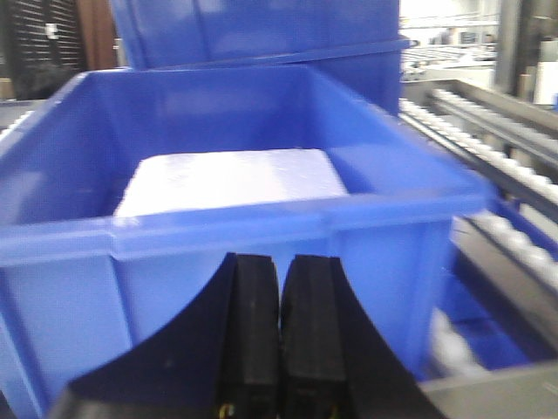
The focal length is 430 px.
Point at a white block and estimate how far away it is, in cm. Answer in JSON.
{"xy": [236, 179], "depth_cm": 50.8}
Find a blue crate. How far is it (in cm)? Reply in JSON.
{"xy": [262, 227], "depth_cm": 23.4}
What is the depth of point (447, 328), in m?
0.383
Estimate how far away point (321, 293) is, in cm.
10.0
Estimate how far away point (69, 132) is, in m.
0.489
